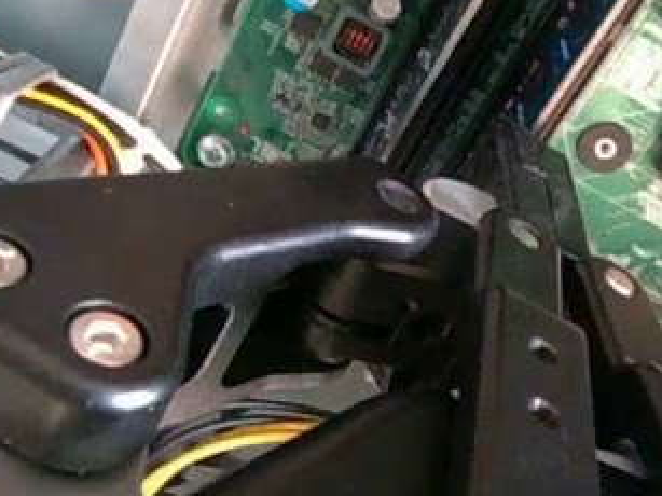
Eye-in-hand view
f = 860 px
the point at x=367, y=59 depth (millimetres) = 174
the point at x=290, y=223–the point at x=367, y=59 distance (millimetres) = 84
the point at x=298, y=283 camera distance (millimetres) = 112
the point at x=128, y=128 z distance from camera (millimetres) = 183
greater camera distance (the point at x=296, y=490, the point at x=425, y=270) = point at x=425, y=270
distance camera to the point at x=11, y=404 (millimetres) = 72
